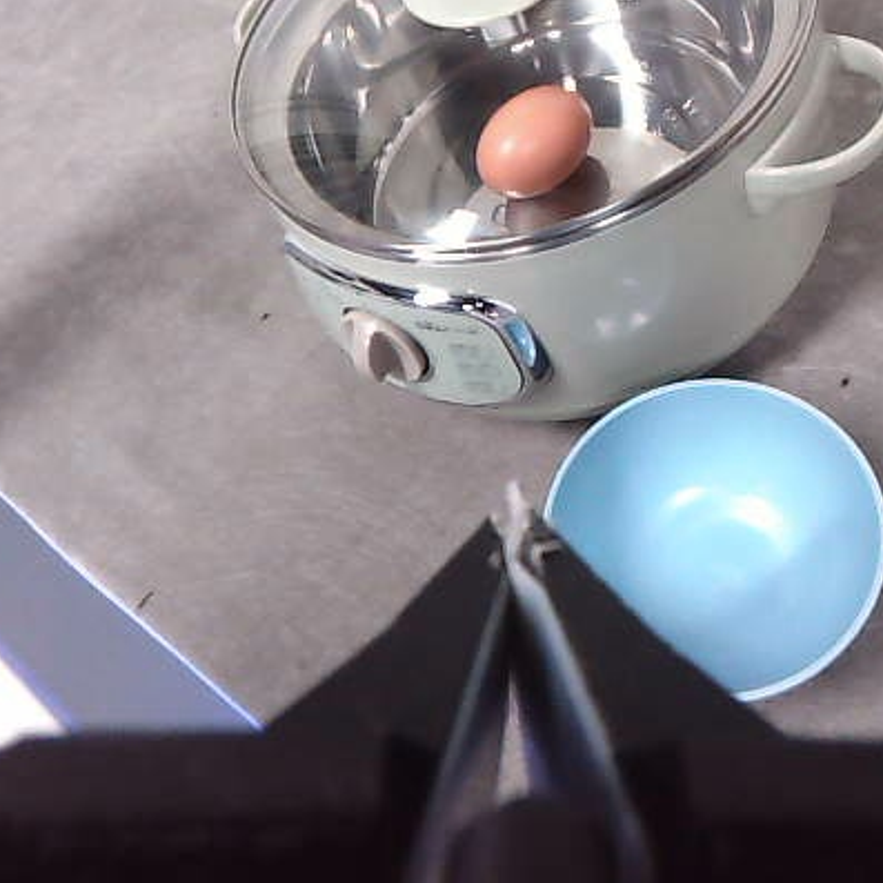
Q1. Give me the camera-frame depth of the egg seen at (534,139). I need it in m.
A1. Its depth is about 0.437 metres.

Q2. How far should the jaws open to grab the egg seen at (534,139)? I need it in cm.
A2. Something like 5.6 centimetres.

